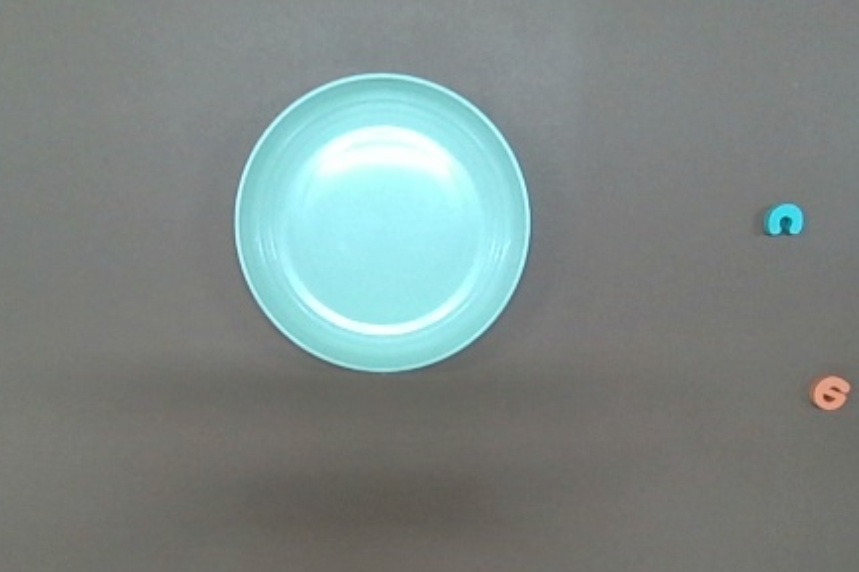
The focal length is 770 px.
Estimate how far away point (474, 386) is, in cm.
56.4
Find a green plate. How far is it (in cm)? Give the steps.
Location: (381, 206)
Edges: (382, 74), (382, 371)
Apparent size = 371 − 74 = 297 px
Actual size ≈ 19.7 cm
Distance = focal length × actual size ÷ apparent size = 770 × 19.7 ÷ 297 = 51.1 cm
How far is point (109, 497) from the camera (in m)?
0.577
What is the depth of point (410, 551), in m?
0.590
